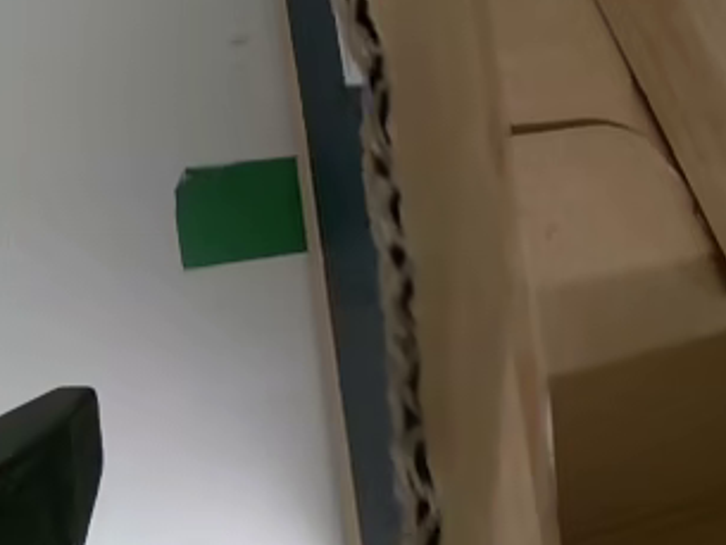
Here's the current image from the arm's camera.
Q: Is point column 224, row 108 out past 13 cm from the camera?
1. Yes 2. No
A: 1.
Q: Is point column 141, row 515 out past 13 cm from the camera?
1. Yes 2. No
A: 1.
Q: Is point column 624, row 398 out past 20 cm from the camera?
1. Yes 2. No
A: 1.
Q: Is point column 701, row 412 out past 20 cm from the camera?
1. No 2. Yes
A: 2.
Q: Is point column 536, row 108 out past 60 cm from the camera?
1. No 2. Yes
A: 1.
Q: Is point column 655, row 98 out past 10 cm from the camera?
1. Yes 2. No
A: 1.
